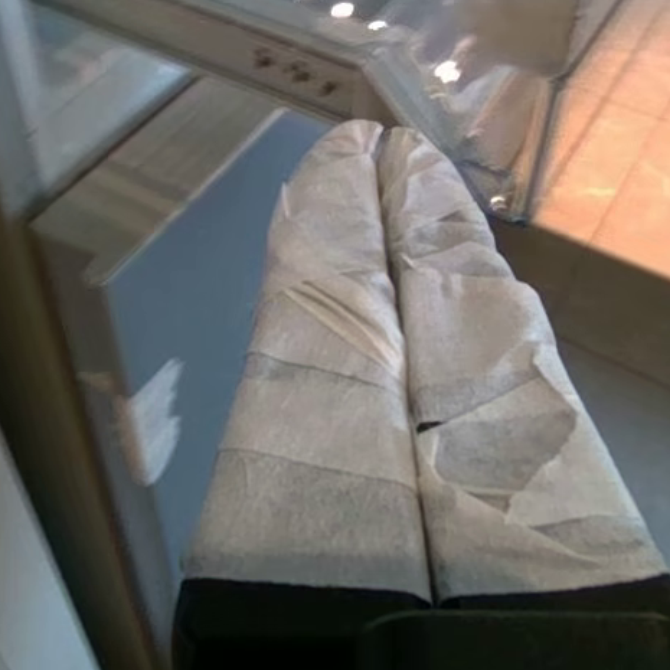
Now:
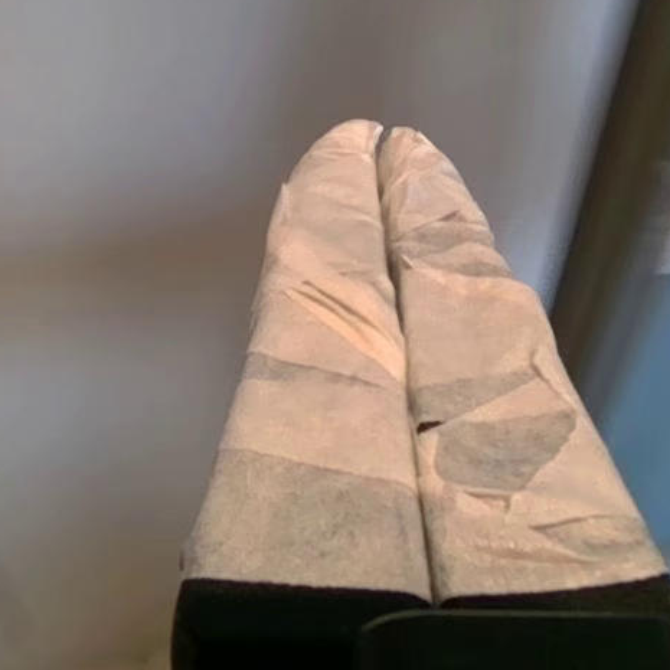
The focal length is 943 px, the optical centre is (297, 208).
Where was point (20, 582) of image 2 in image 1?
out of view
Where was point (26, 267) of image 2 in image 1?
out of view
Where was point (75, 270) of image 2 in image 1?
out of view
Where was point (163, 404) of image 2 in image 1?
out of view
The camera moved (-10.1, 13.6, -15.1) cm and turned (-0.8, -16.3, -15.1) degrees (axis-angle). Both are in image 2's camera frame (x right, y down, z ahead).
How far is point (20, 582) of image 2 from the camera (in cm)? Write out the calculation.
Match in image 1: out of view, so can't triangulate
Depth by eye ≈ 84.8 cm
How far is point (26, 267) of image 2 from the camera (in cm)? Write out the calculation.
Match in image 1: out of view, so can't triangulate
Depth by eye ≈ 57.9 cm
